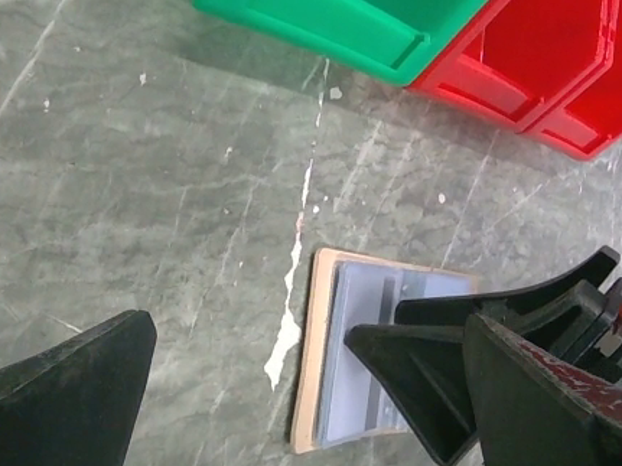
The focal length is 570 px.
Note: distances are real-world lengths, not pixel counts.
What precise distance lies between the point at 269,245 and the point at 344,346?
76mm

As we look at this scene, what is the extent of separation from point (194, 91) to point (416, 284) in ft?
0.604

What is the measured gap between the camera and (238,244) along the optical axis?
25.7 centimetres

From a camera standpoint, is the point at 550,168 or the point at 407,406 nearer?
the point at 407,406

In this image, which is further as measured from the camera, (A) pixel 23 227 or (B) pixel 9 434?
(A) pixel 23 227

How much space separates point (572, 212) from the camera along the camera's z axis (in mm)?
508

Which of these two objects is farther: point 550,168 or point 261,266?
point 550,168

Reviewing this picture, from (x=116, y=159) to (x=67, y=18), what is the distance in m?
0.051

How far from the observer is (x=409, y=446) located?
35.8 cm

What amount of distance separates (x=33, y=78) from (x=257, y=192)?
0.336ft

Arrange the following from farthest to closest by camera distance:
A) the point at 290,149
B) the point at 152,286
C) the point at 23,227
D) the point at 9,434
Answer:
the point at 290,149
the point at 152,286
the point at 23,227
the point at 9,434

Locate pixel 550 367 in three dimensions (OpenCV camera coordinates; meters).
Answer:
(0.045, 0.025, 0.103)

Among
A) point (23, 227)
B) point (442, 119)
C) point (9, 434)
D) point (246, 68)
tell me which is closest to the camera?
point (9, 434)

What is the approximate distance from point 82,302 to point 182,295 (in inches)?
1.64

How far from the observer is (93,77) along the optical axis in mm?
209

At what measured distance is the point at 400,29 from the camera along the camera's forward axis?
0.828 ft

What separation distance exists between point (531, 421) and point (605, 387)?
1.4 cm

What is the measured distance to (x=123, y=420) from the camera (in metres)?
0.127

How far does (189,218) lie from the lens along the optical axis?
0.784 feet

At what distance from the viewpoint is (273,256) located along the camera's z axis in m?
0.271

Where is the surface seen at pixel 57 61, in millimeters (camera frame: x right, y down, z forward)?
(-88, -59, 200)

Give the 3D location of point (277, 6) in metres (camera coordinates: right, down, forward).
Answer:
(-0.012, -0.085, 0.216)

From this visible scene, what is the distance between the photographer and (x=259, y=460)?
10.76 inches
